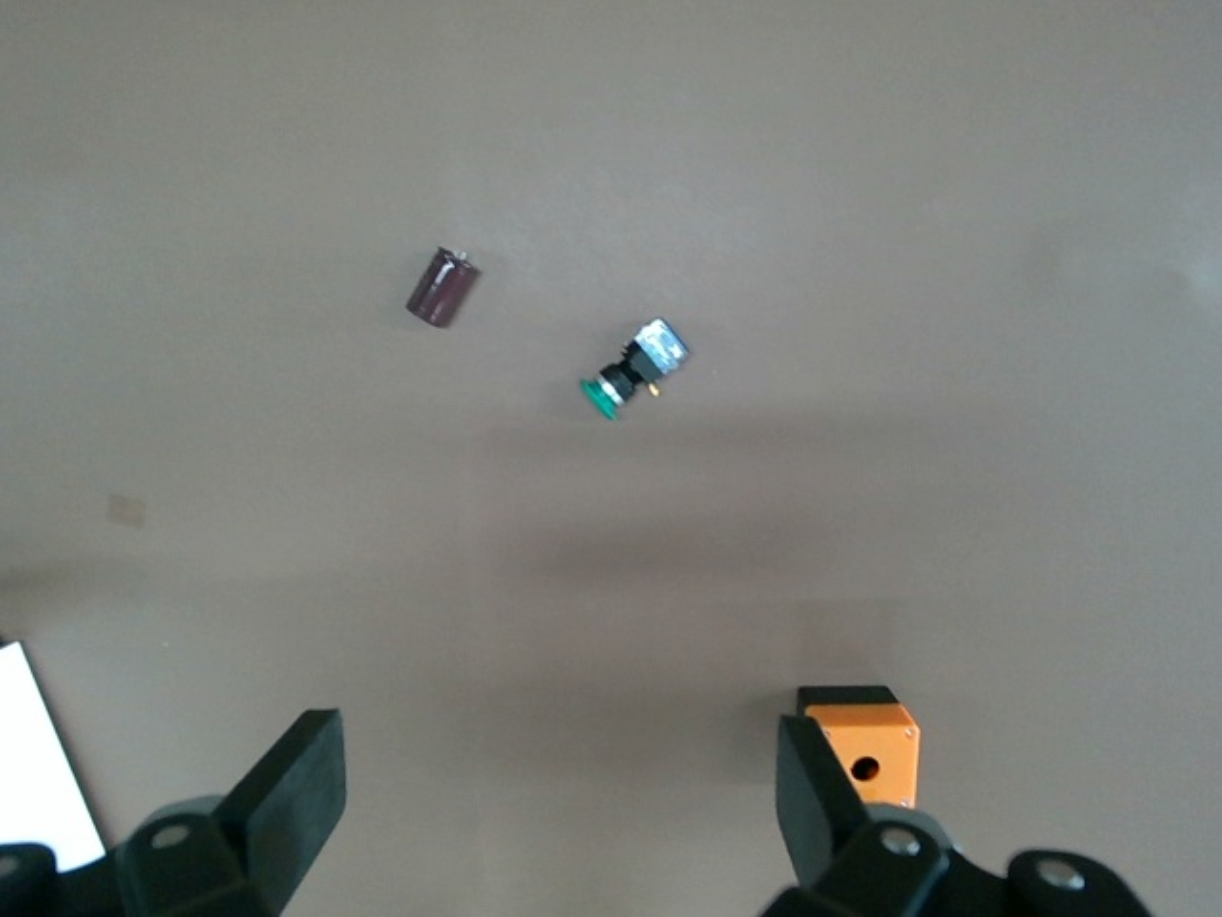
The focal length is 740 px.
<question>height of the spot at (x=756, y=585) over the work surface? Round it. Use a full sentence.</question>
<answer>The spot at (x=756, y=585) is 0 cm above the work surface.</answer>
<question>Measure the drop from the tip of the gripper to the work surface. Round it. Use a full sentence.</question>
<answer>To bring its tips level with the work surface, the hand must descend 41 cm.</answer>
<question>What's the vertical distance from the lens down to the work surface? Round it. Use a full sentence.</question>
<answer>The camera is 56 cm above the work surface.</answer>
